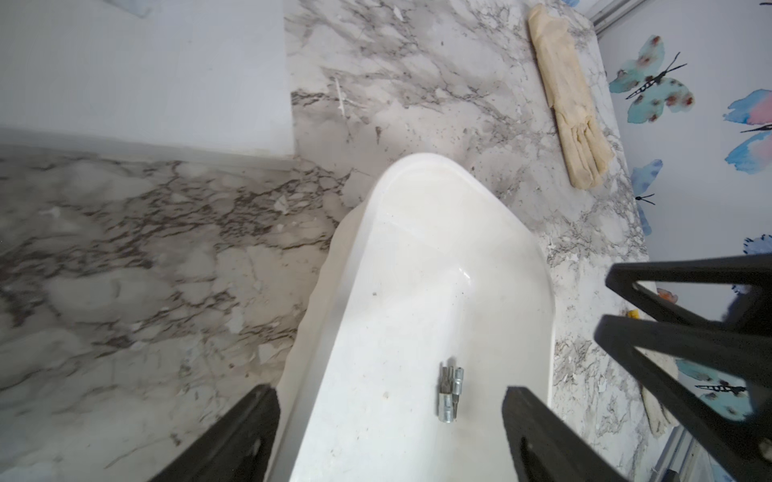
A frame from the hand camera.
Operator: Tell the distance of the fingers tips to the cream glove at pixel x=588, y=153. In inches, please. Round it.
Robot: 18 inches
